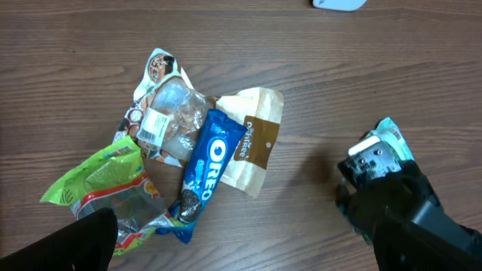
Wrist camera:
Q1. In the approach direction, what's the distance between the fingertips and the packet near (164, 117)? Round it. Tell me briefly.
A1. Approx. 9 inches.

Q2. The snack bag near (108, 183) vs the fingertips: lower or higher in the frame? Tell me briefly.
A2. The snack bag near (108, 183) is higher in the frame.

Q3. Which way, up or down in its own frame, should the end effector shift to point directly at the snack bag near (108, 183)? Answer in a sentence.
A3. Move down.

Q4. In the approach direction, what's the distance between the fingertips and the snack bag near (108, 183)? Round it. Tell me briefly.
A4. Approx. 7 inches.

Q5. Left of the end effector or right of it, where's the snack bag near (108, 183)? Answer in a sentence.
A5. I'm going with left.

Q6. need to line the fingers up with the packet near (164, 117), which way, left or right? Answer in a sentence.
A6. For the packet near (164, 117), it's left.

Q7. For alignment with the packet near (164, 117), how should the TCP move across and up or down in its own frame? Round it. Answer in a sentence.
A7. Move the gripper 4 inches to the left and 2 inches down.

